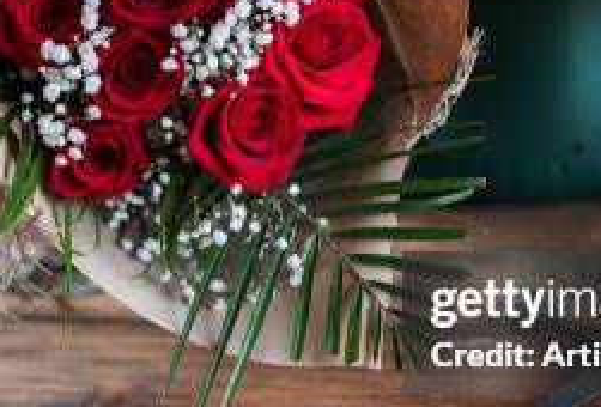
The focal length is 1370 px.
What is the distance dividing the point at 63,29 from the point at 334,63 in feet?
0.56

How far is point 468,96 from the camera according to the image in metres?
1.38

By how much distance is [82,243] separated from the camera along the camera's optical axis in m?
0.91

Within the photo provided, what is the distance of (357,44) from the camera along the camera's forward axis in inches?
34.1

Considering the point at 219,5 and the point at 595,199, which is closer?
the point at 219,5

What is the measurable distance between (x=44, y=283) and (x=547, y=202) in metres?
0.50

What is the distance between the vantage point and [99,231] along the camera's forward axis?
91 centimetres

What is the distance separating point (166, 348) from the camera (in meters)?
1.02

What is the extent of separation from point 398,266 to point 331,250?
0.05 m

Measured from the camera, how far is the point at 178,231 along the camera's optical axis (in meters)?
0.90

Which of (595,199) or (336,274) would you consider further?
(595,199)

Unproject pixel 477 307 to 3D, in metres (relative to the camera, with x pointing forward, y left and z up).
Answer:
(0.89, -0.11, -0.07)

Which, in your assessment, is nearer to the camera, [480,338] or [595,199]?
[480,338]

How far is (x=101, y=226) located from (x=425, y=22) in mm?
255

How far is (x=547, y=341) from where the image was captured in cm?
90

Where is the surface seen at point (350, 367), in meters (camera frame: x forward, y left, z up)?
(0.96, -0.03, -0.11)

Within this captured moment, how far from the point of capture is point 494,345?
2.92ft

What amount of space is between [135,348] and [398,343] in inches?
8.9

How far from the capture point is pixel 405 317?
900mm

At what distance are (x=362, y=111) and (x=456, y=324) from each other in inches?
6.6

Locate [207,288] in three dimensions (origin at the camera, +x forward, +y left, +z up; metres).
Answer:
(0.89, 0.06, -0.05)
